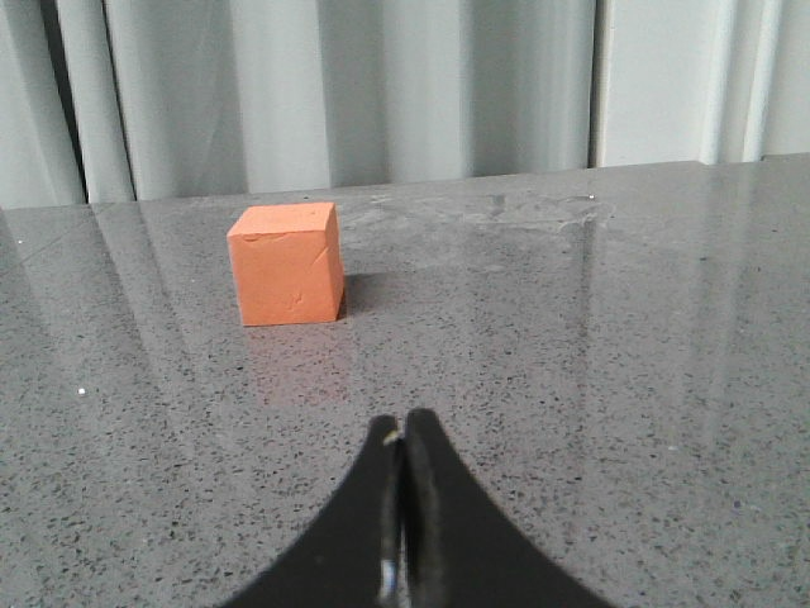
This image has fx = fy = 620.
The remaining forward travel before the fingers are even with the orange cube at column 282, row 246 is 26.3 centimeters.
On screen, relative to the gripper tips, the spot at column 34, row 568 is lower.
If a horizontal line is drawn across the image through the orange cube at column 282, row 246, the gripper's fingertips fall below it.
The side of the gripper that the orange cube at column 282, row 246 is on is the left.
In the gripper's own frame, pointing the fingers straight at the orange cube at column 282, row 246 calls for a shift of 7.6 centimeters left and 3.7 centimeters down.
